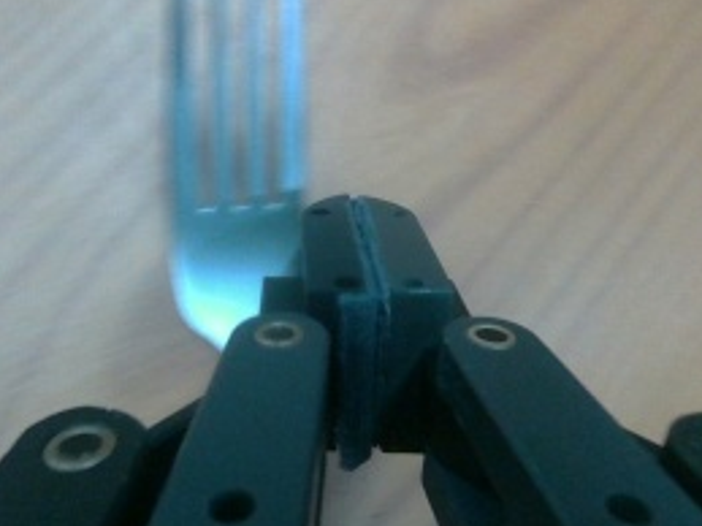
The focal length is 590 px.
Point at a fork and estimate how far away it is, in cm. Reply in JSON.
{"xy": [237, 155], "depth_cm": 10.5}
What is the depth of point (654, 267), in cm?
12.5
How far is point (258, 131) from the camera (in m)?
0.106
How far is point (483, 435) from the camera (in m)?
0.063
